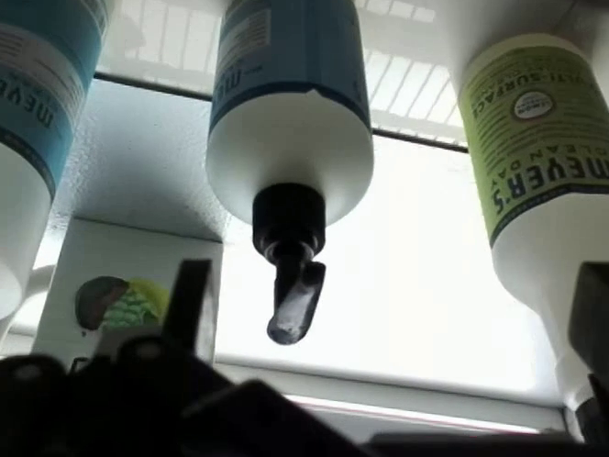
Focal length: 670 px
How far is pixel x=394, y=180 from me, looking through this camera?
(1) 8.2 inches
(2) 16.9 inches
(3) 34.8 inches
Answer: (2)
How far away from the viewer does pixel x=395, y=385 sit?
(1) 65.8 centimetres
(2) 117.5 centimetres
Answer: (1)
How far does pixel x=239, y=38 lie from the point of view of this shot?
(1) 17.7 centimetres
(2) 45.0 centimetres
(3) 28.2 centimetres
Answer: (3)
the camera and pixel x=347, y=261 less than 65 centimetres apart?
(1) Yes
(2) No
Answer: (1)
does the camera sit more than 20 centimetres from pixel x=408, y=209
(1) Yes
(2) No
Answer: (1)
